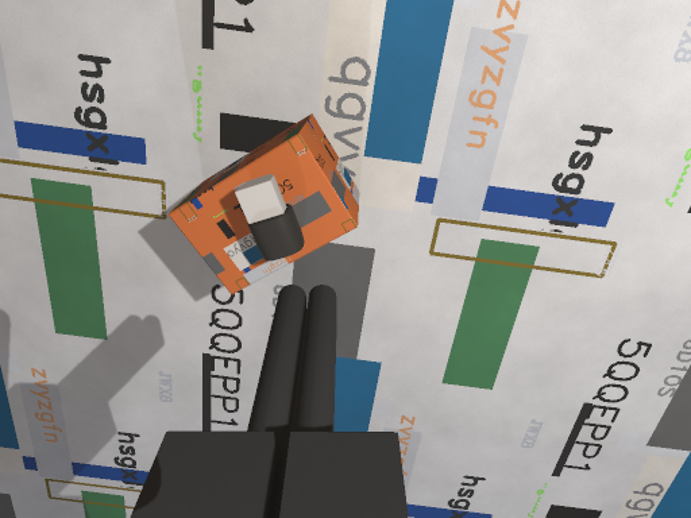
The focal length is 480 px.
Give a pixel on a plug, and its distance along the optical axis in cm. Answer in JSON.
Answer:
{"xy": [270, 219], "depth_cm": 21.7}

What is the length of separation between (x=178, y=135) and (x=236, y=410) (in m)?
0.21

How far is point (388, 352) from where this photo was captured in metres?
0.34

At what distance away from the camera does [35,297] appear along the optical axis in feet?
1.09

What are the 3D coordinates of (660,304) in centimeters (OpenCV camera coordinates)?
(20.6, 3.0, 31.5)

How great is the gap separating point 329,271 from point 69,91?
0.18 m

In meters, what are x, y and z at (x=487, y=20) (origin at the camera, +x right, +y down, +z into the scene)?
(0.073, -0.123, 0.248)

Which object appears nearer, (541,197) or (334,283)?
(541,197)

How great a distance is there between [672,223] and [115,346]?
0.38 metres

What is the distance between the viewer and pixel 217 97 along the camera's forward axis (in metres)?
0.27

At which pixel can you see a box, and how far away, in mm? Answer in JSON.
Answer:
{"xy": [300, 185], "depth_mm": 229}

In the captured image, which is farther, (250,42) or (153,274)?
(153,274)

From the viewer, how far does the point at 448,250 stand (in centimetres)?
30.5

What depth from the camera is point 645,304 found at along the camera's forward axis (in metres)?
0.32

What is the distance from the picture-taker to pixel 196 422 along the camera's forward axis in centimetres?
37.7

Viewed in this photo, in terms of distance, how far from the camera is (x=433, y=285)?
1.036ft

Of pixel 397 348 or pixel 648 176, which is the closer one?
pixel 648 176

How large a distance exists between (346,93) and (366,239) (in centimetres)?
8.8

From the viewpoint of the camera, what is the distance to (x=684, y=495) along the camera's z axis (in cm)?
38.9
